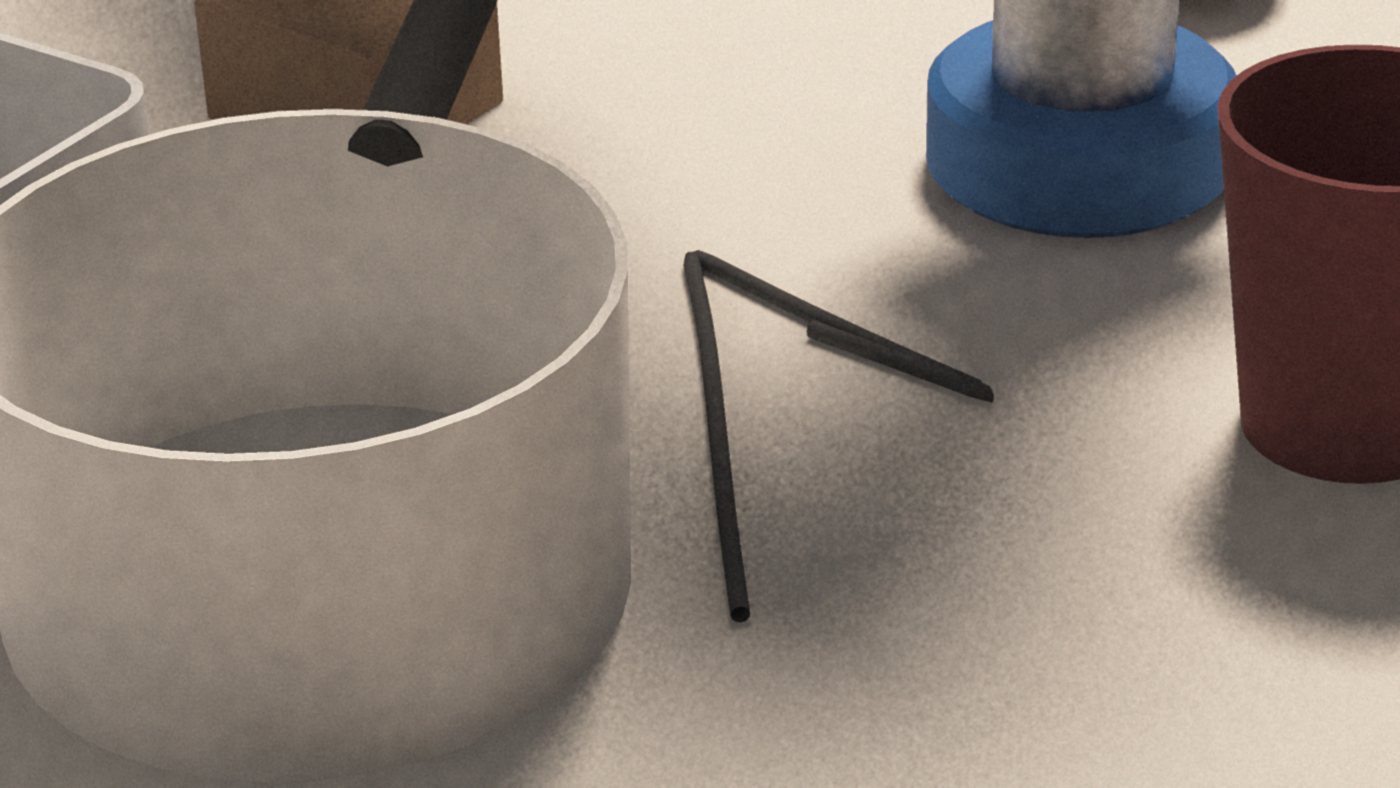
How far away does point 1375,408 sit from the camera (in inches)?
33.32

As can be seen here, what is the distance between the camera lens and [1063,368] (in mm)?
916

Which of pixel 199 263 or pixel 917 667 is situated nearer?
pixel 917 667

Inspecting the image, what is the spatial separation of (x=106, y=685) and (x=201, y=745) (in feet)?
0.09

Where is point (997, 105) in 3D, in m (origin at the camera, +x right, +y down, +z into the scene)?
(0.092, -0.089, 0.979)

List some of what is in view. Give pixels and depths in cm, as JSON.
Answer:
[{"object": "pot", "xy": [300, 347], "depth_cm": 89.1}]

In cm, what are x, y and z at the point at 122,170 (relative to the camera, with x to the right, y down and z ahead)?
(-15.3, -5.9, 84.4)

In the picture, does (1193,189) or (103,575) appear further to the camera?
(1193,189)

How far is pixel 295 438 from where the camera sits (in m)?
0.89

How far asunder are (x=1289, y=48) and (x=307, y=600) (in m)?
0.48

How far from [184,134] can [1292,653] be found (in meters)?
0.32

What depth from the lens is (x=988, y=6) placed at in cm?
111.7

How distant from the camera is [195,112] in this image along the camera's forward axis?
1.06m

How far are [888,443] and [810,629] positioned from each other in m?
0.09

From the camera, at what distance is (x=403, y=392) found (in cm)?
89.8

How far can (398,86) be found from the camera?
0.86 m

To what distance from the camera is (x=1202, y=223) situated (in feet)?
3.23

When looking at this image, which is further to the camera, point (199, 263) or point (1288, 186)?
point (199, 263)
